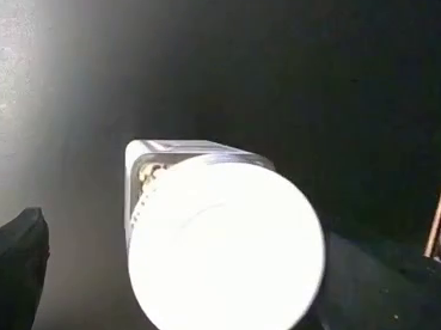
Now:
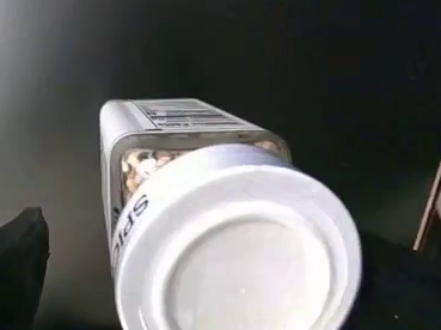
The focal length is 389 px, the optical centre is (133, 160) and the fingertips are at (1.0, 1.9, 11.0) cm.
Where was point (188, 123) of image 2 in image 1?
[196, 149]
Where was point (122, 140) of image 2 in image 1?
[140, 158]
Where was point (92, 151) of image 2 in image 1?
[118, 185]
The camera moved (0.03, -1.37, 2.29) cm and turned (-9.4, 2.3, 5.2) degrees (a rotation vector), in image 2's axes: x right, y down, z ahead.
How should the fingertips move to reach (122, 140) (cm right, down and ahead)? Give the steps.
Match in image 1: (140, 158)
Lens distortion: small
Corrected for the turn = (140, 158) rotated by (9.4, -2.3, -5.2) degrees = (121, 94)
Parallax in y = 94 - 140 = -46 px
Pixels from centre = 94 - 160 = -66 px
Depth = (focal length * move down - pixels from centre * move ahead) / parallax = (389 * (-1.37) - (-66) * 2.29) / (-46) = (-532.93 - (-151.14)) / (-46) = -381.79 / (-46) = 8.3 cm
Right of the camera = (x - centre x) * depth / focal length = (122 - 133) * 8.3 / 389 = -0.2 cm
Down from the camera = (y - centre y) * depth / focal length = (140 - 160) * 8.3 / 389 = -0.4 cm
Offset = (right, down, depth) - fingertips = (-0.2, -0.4, 8.3) - (1.0, 1.9, 11.0) = (-1.2, -2.3, -2.7) cm
Between the fingers? no
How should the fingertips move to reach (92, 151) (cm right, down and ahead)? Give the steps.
Match in image 1: (118, 185)
Lens distortion: small
Corrected for the turn = (118, 185) rotated by (9.4, -2.3, -5.2) degrees = (102, 123)
Parallax in y = 123 - 151 = -28 px
Pixels from centre = 123 - 160 = -37 px
Depth = (focal length * move down - pixels from centre * move ahead) / parallax = (389 * (-1.37) - (-37) * 2.29) / (-28) = (-532.93 - (-84.73)) / (-28) = -448.2 / (-28) = 16.0 cm
Right of the camera = (x - centre x) * depth / focal length = (92 - 133) * 16.0 / 389 = -1.7 cm
Down from the camera = (y - centre y) * depth / focal length = (151 - 160) * 16.0 / 389 = -0.4 cm
Offset = (right, down, depth) - fingertips = (-1.7, -0.4, 16.0) - (1.0, 1.9, 11.0) = (-2.7, -2.3, 5.0) cm
Between the fingers? no
